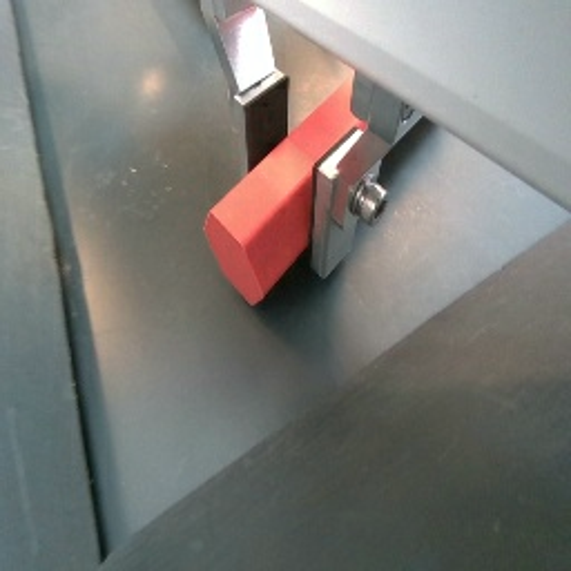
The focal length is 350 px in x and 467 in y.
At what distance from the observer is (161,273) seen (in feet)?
0.509

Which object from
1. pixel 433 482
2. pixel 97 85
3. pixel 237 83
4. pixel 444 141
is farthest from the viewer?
pixel 97 85

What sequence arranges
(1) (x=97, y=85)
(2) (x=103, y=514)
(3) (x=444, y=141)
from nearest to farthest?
(2) (x=103, y=514) < (3) (x=444, y=141) < (1) (x=97, y=85)

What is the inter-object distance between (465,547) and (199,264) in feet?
0.413

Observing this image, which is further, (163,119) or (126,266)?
(163,119)

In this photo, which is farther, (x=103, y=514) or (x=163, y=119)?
(x=163, y=119)

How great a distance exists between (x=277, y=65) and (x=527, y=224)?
153mm

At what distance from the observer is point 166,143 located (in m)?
0.191

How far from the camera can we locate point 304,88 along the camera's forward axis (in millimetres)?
206

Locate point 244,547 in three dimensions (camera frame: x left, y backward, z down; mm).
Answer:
(8, -79, 45)

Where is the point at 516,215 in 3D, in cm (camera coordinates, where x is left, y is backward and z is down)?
(-10.9, -15.8, -2.4)

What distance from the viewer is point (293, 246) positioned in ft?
0.453

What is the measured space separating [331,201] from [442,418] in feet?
0.208

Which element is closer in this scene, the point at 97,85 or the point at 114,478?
the point at 114,478

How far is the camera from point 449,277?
0.146 metres

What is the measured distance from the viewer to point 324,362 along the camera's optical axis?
5.25 inches

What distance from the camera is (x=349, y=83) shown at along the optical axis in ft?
0.497

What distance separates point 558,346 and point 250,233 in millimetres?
90

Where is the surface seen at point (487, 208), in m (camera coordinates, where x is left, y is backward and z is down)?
(-0.097, -0.161, -0.027)

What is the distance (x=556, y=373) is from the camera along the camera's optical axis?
0.258ft

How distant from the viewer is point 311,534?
7.4cm

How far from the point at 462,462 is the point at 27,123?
22.6 cm

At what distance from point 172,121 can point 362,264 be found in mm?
126
